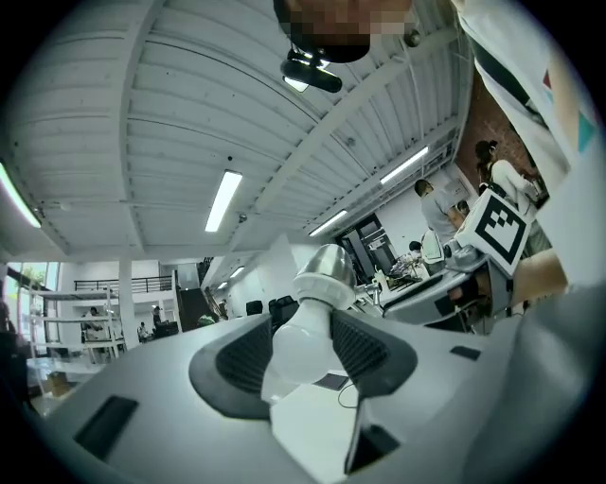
Question: what is distance of the surface at (176, 172) to the camera
[feet] Digits only.
Answer: 4.5

Question: Please tell me whether the surface at (281, 142) or the surface at (273, 307) is farther from the camera.
Answer: surface at (273, 307)

Question: Do you think the surface at (379, 192) or the surface at (239, 198) is closer to the camera?
Answer: surface at (239, 198)

Question: Tell me how far it is between the surface at (281, 142) and the surface at (176, 172). [feet] Digits only.
Answer: 4.7

Question: Find out if the surface at (246, 171) is farther than 10 ft from the camera
Answer: No

Question: Let me know the depth of the surface at (237, 184). [feet] Digits only.
Answer: 5.0

